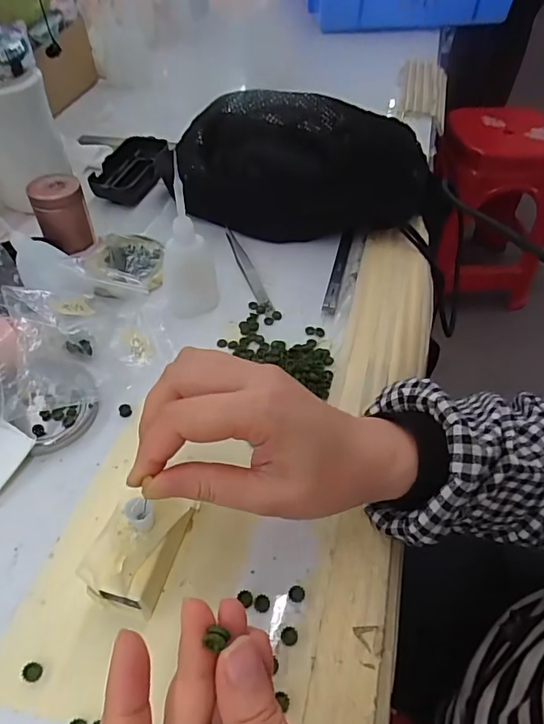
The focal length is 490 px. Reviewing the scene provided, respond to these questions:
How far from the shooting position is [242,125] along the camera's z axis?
465 millimetres

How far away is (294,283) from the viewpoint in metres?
0.450

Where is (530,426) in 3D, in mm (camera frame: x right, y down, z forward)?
(161, 41, 308)

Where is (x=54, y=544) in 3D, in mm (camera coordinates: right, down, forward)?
(-130, 109, 282)

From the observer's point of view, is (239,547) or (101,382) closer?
(239,547)

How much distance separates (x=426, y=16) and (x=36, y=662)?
1.091 meters

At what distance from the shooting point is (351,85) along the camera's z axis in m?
1.026

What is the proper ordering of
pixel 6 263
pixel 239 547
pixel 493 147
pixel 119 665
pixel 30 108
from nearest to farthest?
pixel 119 665 < pixel 239 547 < pixel 6 263 < pixel 30 108 < pixel 493 147

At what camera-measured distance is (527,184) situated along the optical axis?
54.80 inches

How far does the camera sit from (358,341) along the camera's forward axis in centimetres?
39.5

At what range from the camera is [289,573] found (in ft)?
0.904

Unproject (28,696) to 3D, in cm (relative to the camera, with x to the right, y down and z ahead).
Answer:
(-12.2, 16.7, 22.9)

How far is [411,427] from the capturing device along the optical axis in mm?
291

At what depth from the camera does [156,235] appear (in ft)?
1.841

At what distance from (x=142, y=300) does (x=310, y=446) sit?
0.258m

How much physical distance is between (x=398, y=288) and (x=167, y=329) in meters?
0.204

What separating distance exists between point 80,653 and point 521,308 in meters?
1.686

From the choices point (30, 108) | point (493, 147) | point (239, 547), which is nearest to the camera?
point (239, 547)

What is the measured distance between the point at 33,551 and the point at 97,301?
0.673 feet

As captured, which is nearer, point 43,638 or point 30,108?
point 43,638

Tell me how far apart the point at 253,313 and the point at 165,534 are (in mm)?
219

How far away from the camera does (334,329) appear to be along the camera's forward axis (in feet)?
1.340

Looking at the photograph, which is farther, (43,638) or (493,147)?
(493,147)
